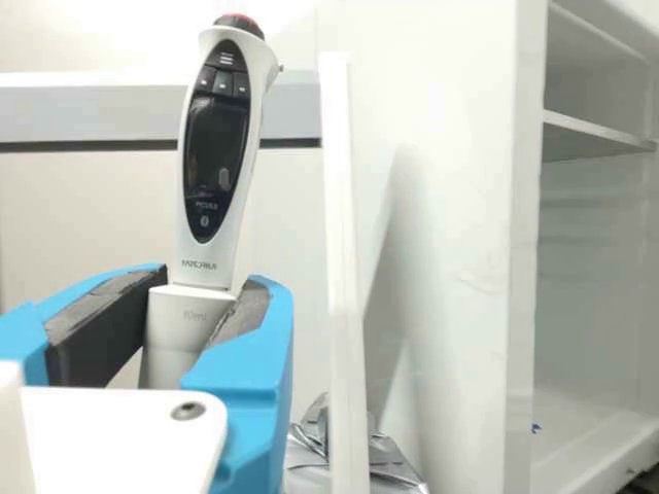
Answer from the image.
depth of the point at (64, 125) 29.3cm
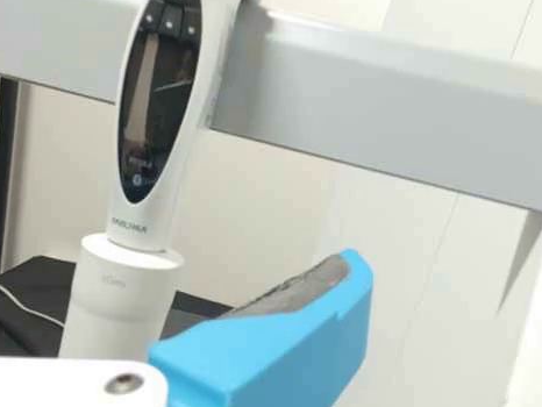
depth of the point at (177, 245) 123.2cm
